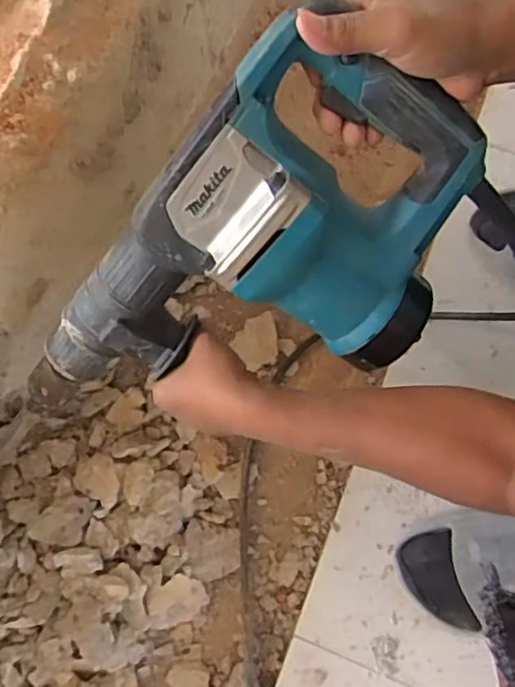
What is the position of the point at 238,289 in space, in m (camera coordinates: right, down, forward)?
(-0.014, -0.039, 0.447)

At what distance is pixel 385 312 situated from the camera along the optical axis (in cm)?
46.3

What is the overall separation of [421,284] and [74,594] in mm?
448

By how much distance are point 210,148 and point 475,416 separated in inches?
9.88

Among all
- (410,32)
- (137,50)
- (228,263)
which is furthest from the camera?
(137,50)

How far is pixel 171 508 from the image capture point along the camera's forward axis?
0.652 meters

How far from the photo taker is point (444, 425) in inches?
16.53

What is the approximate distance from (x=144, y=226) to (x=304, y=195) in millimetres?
114

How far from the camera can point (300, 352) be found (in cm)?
71.7

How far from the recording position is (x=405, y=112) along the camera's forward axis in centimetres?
40.0

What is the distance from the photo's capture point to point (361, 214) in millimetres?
434

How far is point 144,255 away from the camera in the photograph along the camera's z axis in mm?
449

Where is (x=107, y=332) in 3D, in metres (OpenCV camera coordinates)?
(-0.117, -0.008, 0.481)

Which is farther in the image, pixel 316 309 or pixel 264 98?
pixel 316 309

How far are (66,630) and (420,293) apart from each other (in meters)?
0.462

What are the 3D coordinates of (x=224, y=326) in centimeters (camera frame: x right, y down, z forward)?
(-3.8, -2.0, 72.4)

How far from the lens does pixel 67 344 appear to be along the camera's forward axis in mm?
505

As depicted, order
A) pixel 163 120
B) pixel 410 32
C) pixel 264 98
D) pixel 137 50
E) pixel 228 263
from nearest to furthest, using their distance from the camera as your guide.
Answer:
pixel 410 32 → pixel 264 98 → pixel 228 263 → pixel 137 50 → pixel 163 120

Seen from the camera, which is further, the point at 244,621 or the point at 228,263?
the point at 244,621

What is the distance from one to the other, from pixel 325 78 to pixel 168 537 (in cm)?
46.8

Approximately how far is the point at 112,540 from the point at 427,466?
36.8 centimetres

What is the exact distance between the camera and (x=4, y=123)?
515 millimetres
